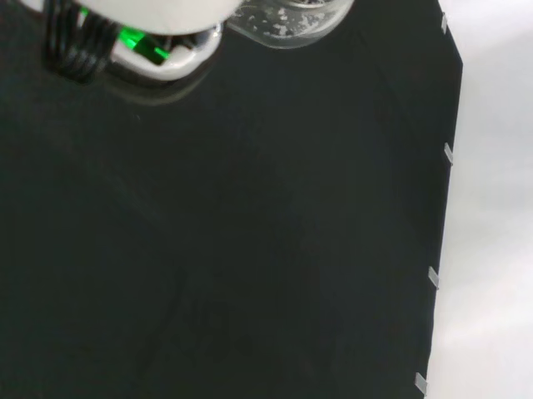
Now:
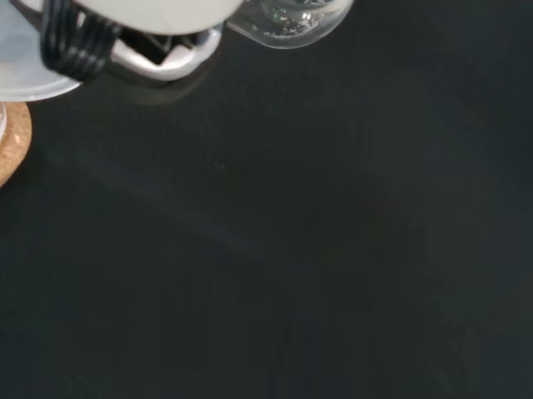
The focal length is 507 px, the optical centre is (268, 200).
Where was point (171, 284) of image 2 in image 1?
[58, 230]
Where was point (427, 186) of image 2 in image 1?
[330, 184]
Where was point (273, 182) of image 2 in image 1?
[188, 145]
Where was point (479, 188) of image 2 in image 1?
[372, 196]
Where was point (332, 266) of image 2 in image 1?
[231, 243]
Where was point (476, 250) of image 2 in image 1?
[360, 253]
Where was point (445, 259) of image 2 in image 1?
[333, 257]
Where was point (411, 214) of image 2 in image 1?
[312, 207]
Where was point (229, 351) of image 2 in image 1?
[110, 313]
